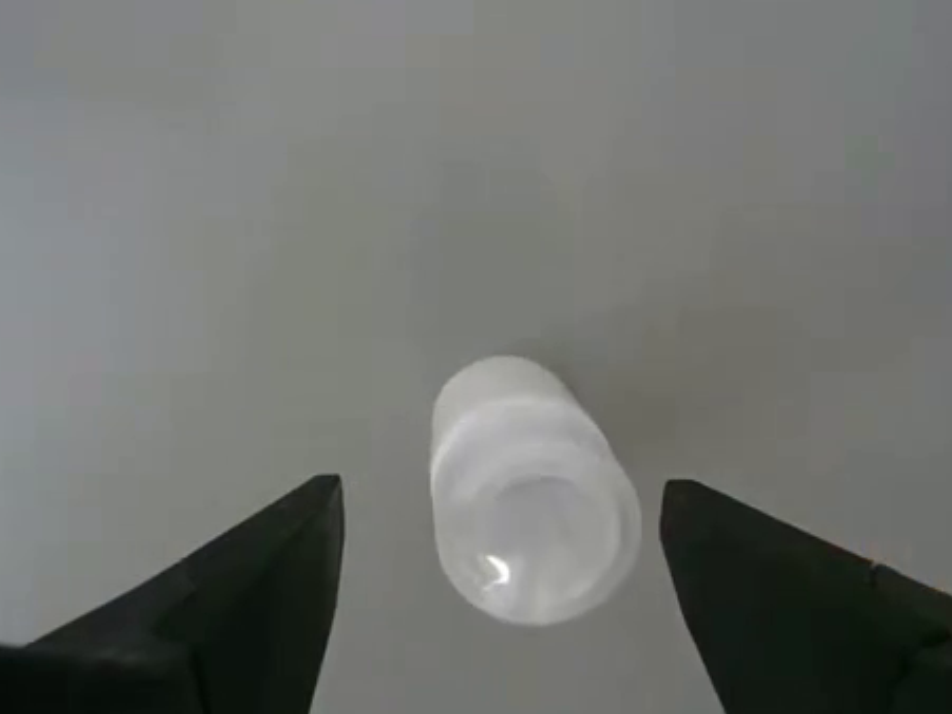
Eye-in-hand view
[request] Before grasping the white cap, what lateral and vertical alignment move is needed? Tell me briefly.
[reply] That's 0.4 cm to the right and 0.2 cm up.
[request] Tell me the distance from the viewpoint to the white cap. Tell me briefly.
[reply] Somewhere near 10.8 cm.
